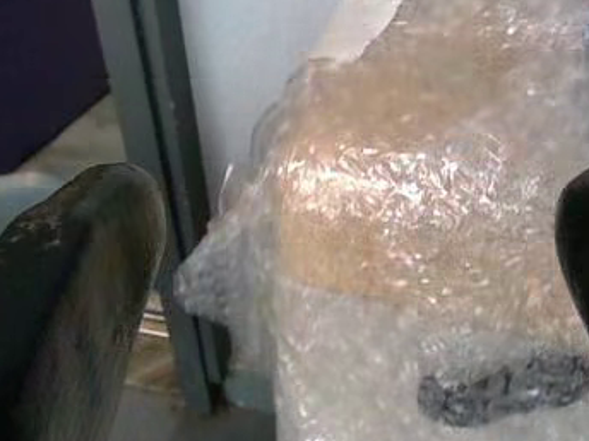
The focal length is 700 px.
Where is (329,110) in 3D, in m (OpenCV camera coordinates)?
(0.011, -0.033, 0.204)

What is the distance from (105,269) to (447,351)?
0.441 feet

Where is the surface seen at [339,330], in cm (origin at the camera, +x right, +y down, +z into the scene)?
(1.4, 3.2, 21.0)

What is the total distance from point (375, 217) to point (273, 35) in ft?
1.761

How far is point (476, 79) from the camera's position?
0.624ft

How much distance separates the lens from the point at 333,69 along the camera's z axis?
215 mm

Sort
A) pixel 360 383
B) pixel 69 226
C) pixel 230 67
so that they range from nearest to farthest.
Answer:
pixel 69 226
pixel 360 383
pixel 230 67

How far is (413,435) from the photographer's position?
0.692 ft

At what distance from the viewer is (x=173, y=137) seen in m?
0.758

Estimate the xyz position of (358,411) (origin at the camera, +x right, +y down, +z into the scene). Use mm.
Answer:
(20, 58, 218)

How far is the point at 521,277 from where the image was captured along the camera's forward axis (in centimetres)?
17.5

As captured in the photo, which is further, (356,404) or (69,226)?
(356,404)

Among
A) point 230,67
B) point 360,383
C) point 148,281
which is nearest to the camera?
point 148,281

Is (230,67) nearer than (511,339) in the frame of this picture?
No

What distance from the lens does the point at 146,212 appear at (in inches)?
3.89

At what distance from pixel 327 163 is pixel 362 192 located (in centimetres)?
1.5

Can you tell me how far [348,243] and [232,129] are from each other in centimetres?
59.3

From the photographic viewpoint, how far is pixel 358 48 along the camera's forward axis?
8.51 inches

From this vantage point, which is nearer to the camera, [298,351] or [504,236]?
[504,236]

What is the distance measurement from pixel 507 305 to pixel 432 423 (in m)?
0.047

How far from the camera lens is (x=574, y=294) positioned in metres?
0.103

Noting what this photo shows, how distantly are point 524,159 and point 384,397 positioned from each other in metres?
0.085

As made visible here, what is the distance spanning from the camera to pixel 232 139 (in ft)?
2.560
